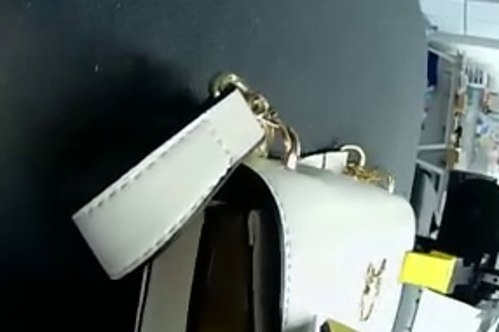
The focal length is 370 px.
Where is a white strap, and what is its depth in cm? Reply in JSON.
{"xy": [166, 186], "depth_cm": 8.3}
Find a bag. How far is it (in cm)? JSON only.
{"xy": [330, 250], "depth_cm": 13.0}
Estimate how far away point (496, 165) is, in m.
4.269
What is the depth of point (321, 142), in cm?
24.4
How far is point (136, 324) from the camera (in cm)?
11.6
